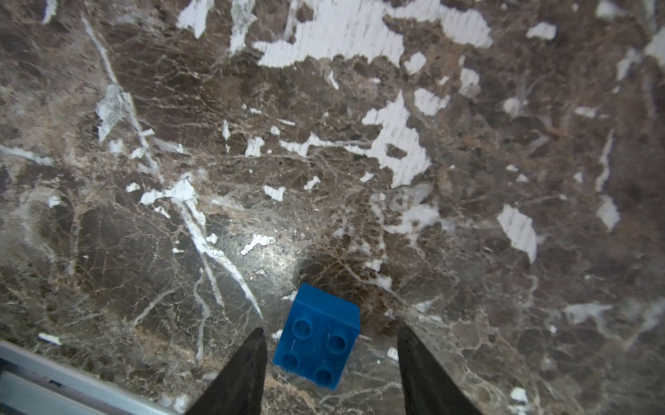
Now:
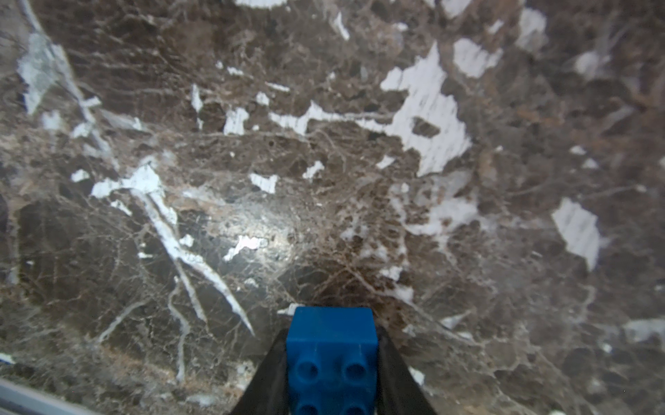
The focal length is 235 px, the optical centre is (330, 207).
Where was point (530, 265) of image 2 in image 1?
[483, 258]
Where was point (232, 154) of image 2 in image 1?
[250, 171]
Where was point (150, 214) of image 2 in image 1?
[184, 217]
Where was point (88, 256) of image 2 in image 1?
[132, 251]
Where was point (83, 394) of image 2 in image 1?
[116, 373]
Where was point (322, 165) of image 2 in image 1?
[319, 179]
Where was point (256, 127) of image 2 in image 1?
[269, 151]
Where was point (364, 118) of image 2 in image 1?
[350, 145]
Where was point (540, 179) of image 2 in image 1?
[485, 190]
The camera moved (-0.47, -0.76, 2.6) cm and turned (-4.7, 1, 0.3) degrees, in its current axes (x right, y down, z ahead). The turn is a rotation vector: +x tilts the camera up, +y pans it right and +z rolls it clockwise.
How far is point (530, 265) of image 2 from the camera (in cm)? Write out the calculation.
In image 1: (483, 258)
Lens distortion: small
With the camera's turn undone = (483, 258) rotated by (4.7, -1, -0.3) degrees = (475, 237)
Parallax in x = 475 - 530 = -55 px
Pixels from centre = 475 - 330 = 145 px
Depth = (focal length · move right - pixels from centre · move ahead) / parallax = (235 · (-0.47) - 145 · 2.6) / (-55) = (-110.45 - 377) / (-55) = -487.45 / (-55) = 8.9 cm
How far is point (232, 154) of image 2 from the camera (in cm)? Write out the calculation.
In image 1: (250, 171)
Lens distortion: small
With the camera's turn undone = (250, 171) rotated by (4.7, -1, -0.3) degrees = (244, 151)
Parallax in x = 244 - 232 = 12 px
Pixels from centre = 244 - 330 = -86 px
Depth = (focal length · move right - pixels from centre · move ahead) / parallax = (235 · (-0.47) - (-86) · 2.6) / 12 = (-110.45 - (-223.6)) / 12 = 113.15 / 12 = 9.4 cm
